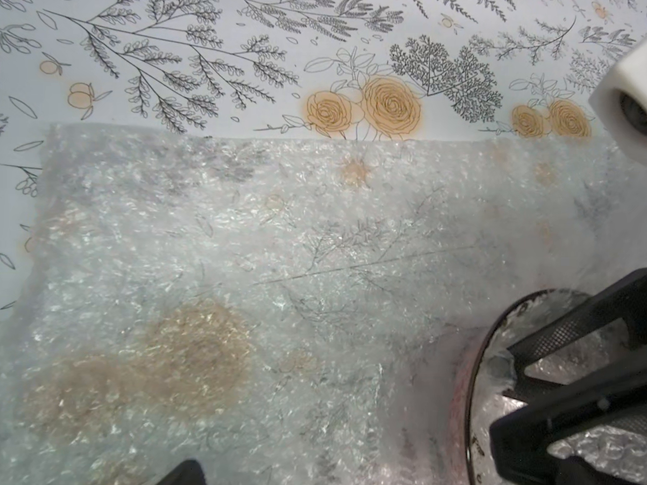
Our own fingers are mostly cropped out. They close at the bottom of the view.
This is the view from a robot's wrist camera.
the bubble wrap near (265, 289) camera depth - 0.17 m
in-plane offset from the tool axis to the bubble wrap near (265, 289) - 0.05 m left, 0.00 m up
